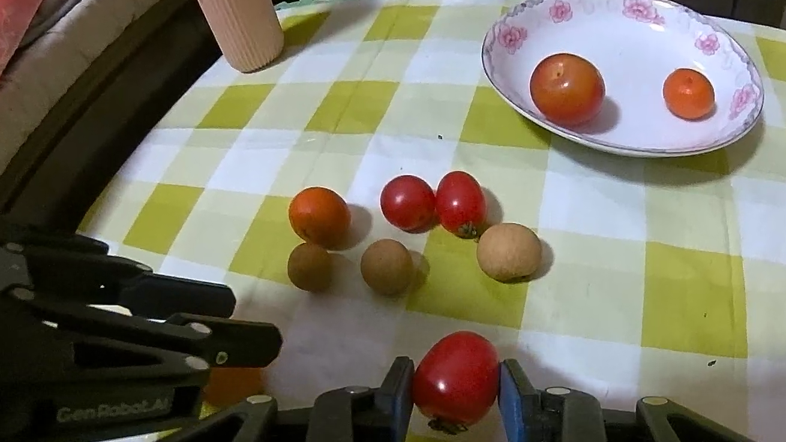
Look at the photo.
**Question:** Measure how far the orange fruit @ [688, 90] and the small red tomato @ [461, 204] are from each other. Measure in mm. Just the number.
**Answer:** 155

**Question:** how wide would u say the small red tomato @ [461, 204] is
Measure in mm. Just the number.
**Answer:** 25

